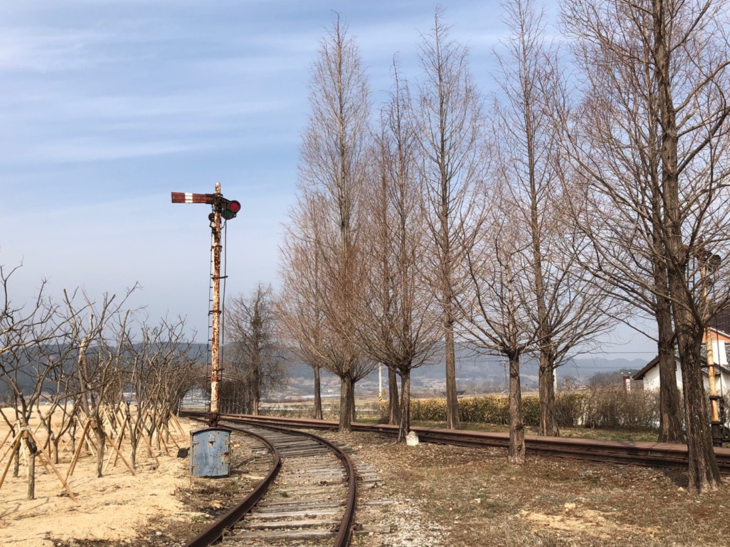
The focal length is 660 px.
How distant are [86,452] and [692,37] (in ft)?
58.3

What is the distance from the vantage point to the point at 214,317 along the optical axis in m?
14.0

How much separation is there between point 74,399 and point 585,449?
11.6 metres

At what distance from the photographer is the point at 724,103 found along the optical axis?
28.9ft

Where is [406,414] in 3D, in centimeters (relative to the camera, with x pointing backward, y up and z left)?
(-1835, -397, -117)

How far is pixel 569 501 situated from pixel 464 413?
21.0 m

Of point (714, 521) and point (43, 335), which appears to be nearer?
point (714, 521)

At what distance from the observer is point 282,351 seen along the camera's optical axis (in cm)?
4595

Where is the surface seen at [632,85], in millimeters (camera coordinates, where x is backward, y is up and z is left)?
(-10079, 2911, -4141)

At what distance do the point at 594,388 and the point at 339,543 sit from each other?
21947mm

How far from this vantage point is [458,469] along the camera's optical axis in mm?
13077

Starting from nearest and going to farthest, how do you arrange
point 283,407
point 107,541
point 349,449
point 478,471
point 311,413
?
point 107,541, point 478,471, point 349,449, point 311,413, point 283,407

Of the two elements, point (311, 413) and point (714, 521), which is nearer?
point (714, 521)

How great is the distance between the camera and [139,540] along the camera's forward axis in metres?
7.74

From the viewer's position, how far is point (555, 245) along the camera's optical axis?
12600 millimetres

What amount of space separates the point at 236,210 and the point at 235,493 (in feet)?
19.8

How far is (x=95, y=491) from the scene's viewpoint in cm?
1138

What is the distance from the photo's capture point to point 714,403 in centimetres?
1506

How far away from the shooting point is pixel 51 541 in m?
7.12

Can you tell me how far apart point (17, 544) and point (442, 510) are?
5.34 metres

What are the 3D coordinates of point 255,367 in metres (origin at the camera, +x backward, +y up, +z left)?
(-44.85, -6.41, 7.43)

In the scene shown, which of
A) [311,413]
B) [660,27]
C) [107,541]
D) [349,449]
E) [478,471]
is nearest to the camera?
[107,541]

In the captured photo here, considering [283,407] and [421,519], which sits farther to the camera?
[283,407]
